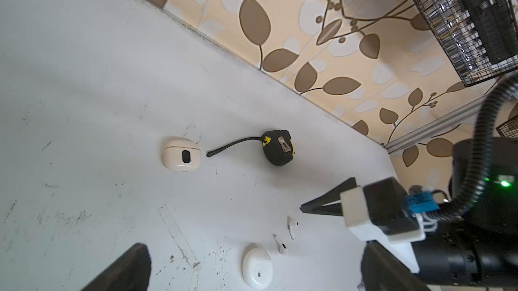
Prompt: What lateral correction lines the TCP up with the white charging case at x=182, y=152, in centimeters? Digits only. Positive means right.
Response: -10.4

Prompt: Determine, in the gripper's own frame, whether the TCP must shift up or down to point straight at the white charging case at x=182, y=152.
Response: down

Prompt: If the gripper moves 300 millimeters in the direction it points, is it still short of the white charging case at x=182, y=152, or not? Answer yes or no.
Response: No

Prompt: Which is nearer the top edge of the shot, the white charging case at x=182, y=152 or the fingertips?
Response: The white charging case at x=182, y=152

